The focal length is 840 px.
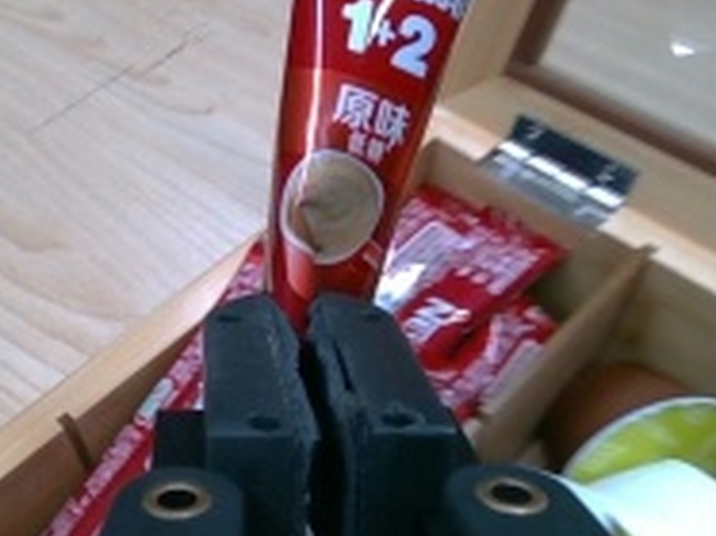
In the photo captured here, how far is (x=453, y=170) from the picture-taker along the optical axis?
0.260 metres

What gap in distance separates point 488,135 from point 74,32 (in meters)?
0.253

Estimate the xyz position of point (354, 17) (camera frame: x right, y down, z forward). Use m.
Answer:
(-0.001, -0.028, 0.096)

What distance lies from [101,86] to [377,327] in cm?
33.0

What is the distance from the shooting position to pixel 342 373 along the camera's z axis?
0.289 ft

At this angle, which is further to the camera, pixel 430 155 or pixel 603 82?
pixel 603 82

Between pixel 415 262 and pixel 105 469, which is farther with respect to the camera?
pixel 415 262

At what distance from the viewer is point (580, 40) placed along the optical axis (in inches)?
16.22

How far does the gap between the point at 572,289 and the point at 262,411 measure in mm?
187

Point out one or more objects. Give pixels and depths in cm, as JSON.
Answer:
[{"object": "red packet", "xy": [369, 74], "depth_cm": 9.7}]

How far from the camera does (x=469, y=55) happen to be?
25.8 centimetres

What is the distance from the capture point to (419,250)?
0.823ft

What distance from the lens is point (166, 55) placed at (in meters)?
0.402

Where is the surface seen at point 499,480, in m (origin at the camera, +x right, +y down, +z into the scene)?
(0.012, 0.018, 0.073)

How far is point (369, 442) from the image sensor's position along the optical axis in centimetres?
7.4

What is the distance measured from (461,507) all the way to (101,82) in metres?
0.362

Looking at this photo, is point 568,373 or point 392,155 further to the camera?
point 568,373

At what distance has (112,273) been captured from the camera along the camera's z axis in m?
0.314
